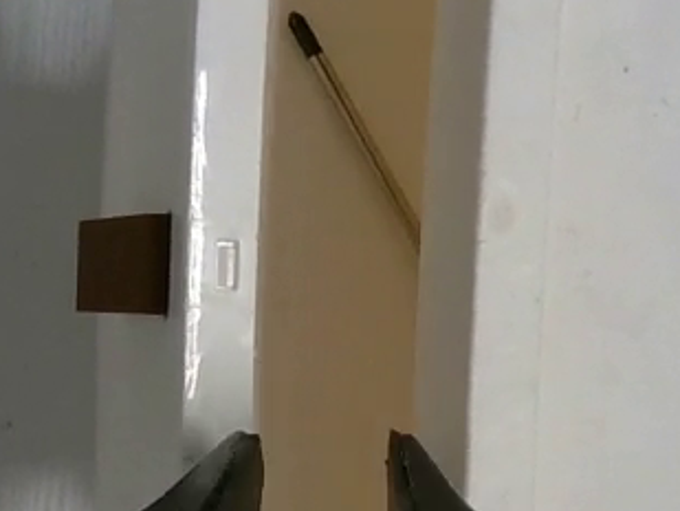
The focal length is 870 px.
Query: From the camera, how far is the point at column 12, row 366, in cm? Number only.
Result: 35.4
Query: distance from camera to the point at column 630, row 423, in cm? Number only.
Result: 18.7
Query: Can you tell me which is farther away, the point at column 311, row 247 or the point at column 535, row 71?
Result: point at column 311, row 247
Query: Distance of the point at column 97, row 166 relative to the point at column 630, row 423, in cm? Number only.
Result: 26.2
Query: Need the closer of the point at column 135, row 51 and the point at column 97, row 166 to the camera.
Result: point at column 135, row 51
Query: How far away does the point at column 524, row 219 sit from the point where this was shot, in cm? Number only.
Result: 16.4
